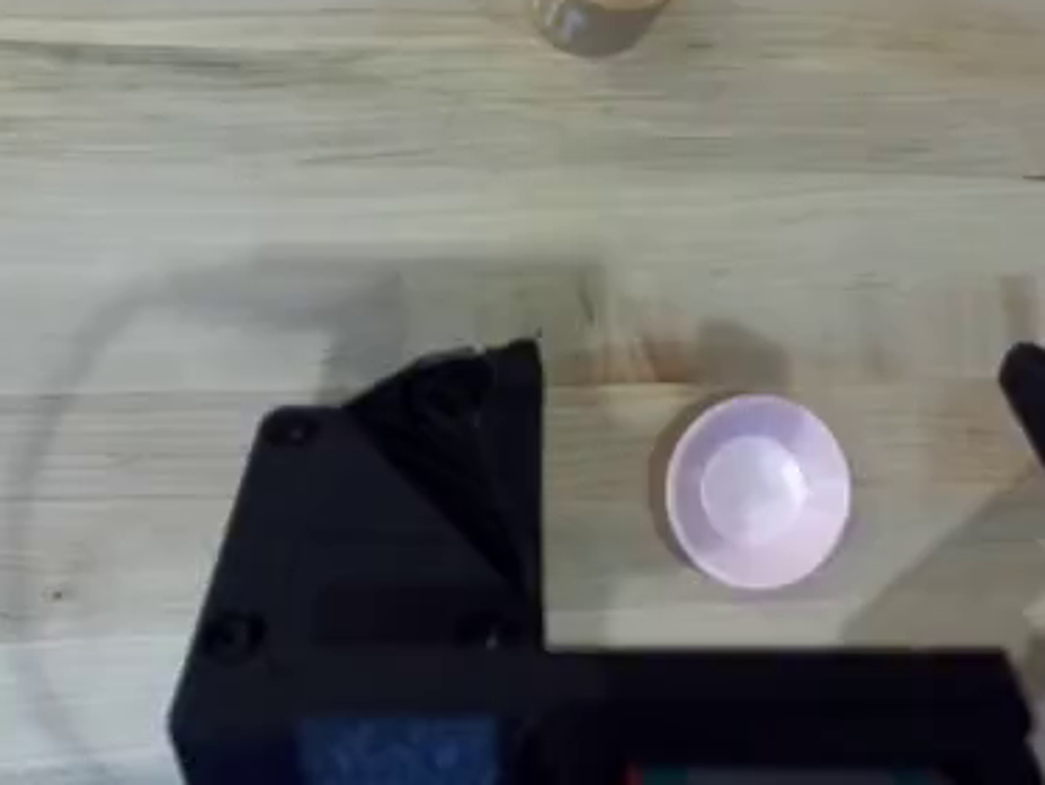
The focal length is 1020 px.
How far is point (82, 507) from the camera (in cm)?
38.8
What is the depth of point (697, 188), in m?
0.438
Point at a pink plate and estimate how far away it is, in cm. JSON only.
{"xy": [761, 476], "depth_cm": 42.8}
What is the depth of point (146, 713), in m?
0.386
